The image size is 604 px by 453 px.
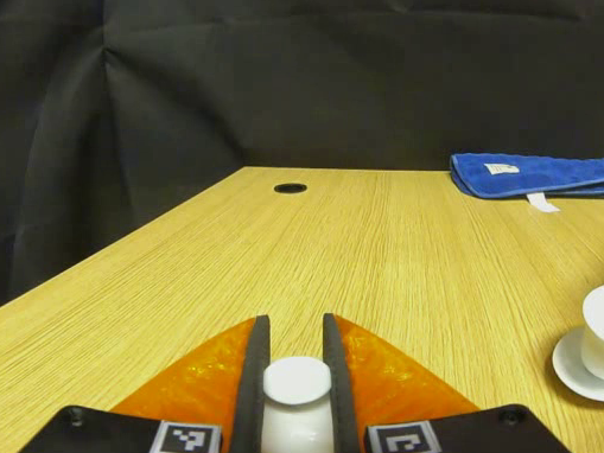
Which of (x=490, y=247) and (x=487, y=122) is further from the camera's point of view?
(x=487, y=122)

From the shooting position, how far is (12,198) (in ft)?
1.538

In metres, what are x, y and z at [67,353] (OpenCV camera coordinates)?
(-0.169, 0.116, 0.229)

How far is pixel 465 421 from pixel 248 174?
67.9cm

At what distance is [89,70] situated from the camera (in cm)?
56.1

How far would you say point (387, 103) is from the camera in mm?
626

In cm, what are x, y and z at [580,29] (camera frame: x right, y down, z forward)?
(49.6, -35.7, 43.8)

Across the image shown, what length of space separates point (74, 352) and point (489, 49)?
719 mm

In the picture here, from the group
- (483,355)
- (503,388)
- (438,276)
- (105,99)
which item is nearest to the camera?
(503,388)

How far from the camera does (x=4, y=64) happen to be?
0.388 m

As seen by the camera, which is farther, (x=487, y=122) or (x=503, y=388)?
(x=487, y=122)

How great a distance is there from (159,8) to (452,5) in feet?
1.776

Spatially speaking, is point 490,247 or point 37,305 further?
point 490,247

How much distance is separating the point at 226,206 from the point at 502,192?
0.428 metres

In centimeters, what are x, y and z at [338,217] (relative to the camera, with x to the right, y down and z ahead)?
(5.0, -1.3, 51.3)

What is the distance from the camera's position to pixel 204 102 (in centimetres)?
67.1

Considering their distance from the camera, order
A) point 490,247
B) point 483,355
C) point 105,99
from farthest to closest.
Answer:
1. point 105,99
2. point 490,247
3. point 483,355

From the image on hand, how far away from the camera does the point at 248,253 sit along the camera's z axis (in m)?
0.417

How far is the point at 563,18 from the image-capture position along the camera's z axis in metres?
0.441

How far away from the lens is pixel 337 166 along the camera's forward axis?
713mm

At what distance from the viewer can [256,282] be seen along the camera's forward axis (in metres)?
0.355

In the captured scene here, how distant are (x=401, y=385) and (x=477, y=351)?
17.6 centimetres

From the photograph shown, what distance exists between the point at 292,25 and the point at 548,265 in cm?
57.9
